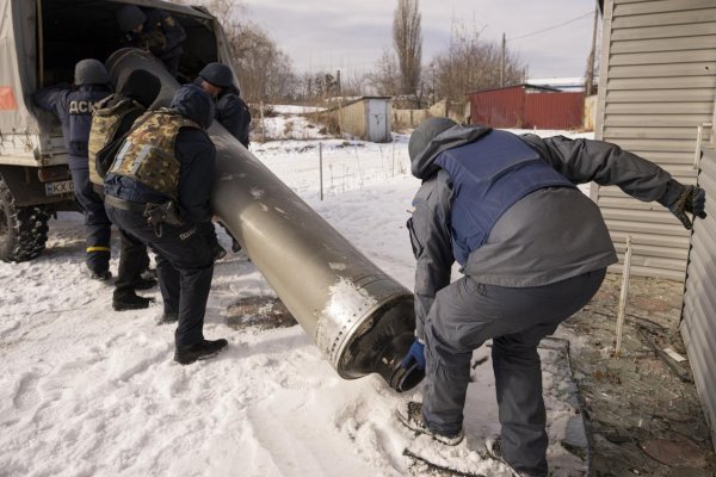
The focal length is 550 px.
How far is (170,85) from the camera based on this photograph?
481 centimetres

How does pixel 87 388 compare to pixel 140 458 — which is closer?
pixel 140 458

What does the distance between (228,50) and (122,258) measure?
307 cm

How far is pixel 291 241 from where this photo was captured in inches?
123

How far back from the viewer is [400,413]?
2.72m

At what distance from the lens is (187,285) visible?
3348 mm

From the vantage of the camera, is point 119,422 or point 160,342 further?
point 160,342

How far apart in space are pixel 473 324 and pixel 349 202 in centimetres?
584

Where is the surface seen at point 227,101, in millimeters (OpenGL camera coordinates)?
(-1138, 1190, -4770)

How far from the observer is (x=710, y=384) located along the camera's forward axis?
285cm

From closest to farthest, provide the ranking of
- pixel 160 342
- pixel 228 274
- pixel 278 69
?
1. pixel 160 342
2. pixel 228 274
3. pixel 278 69

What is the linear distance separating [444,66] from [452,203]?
36910 mm

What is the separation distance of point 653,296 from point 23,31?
5665 mm

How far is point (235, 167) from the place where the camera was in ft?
11.9

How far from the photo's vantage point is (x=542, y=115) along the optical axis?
2691 cm

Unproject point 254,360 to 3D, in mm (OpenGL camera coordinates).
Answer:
(-633, -750, -3359)

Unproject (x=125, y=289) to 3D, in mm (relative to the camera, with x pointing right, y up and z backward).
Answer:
(-1790, -391, -4223)

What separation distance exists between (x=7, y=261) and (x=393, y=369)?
4.45 metres

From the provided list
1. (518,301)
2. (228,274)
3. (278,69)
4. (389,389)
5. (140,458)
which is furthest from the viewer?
(278,69)

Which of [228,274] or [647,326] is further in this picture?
[228,274]

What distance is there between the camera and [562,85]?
129 ft

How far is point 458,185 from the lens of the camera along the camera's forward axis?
2080 millimetres

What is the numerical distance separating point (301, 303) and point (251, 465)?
87 centimetres
